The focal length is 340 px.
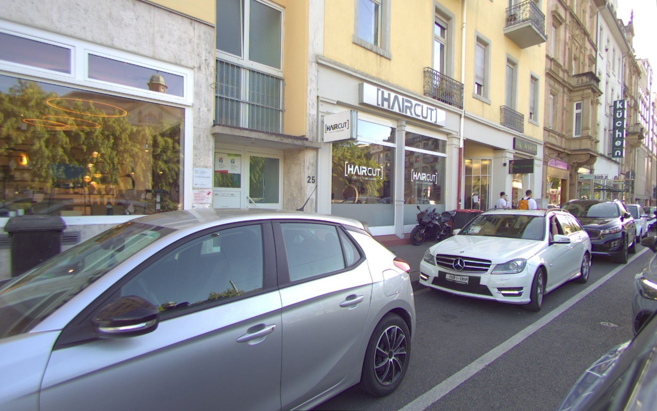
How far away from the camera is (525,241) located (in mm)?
5239

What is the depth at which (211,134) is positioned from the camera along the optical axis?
20.5 feet

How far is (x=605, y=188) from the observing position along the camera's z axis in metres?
28.3

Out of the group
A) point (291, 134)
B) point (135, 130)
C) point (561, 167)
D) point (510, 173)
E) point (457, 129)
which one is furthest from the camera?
point (561, 167)

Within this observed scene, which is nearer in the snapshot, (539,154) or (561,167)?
(539,154)

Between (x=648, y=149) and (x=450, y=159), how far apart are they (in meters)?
50.7

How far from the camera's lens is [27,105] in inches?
423

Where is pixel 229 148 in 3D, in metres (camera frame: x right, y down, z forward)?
(-2.06, -1.11, 7.41)

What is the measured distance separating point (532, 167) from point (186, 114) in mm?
14378

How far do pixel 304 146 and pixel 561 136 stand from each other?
62.3ft

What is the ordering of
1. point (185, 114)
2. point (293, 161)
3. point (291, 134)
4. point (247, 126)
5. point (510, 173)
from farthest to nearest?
point (510, 173) → point (293, 161) → point (291, 134) → point (247, 126) → point (185, 114)

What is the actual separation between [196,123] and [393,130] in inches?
243

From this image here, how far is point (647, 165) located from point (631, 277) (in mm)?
54335

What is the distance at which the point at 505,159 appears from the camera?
15206mm

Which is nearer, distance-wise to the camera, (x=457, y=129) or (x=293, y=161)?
(x=293, y=161)

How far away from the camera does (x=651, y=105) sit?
47.6 m

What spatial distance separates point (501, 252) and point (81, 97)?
709cm

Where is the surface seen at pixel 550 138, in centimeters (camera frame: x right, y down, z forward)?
(1243, -336, 1868)

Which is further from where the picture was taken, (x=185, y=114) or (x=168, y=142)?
(x=168, y=142)

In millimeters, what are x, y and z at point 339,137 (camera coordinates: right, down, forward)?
(345, -1362, 7570)

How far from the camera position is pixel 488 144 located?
15284mm

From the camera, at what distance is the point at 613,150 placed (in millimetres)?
29810

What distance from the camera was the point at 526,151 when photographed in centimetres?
1649
